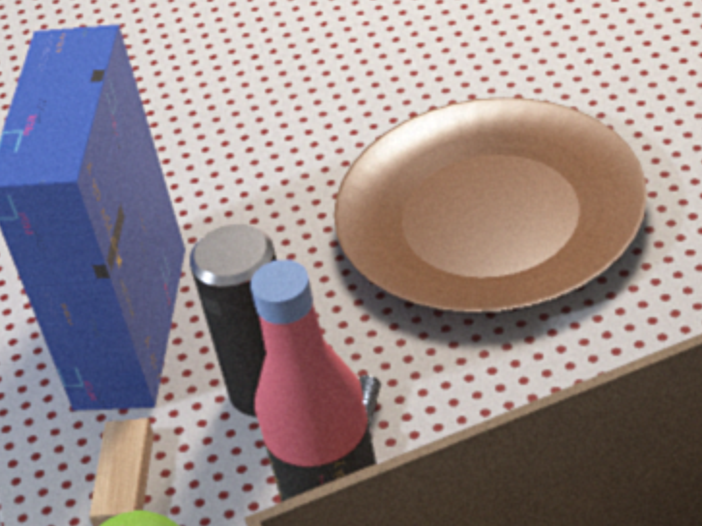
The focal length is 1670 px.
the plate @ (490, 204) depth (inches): 47.6
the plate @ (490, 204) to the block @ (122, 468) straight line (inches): 13.2
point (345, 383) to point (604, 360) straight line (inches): 10.0
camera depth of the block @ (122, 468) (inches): 41.9
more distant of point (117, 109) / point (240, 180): point (240, 180)
